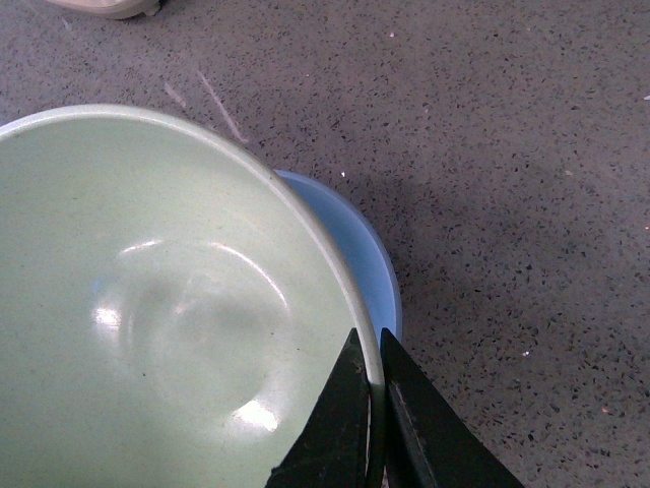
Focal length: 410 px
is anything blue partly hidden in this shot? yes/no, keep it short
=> yes, a round blue item
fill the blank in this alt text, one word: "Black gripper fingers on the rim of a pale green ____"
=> bowl
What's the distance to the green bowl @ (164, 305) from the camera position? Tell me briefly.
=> 14.2 centimeters, roughly.
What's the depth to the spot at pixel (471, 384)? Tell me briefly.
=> Roughly 18.5 centimeters.
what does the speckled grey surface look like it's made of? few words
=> stone or terrazzo-like material
